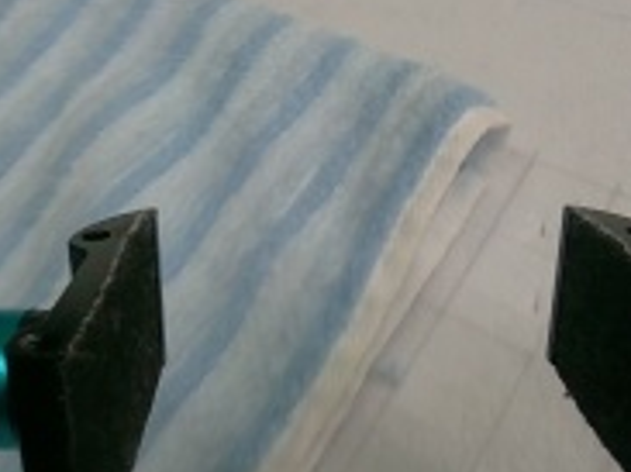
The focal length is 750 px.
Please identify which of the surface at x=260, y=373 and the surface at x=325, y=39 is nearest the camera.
surface at x=260, y=373

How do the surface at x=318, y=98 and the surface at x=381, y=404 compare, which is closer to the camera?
surface at x=381, y=404

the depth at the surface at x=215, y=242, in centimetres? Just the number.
16.6

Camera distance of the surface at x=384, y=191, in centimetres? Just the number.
17.3

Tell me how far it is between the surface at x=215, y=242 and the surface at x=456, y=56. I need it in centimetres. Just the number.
8.3

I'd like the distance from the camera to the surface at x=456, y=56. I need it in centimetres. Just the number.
19.9

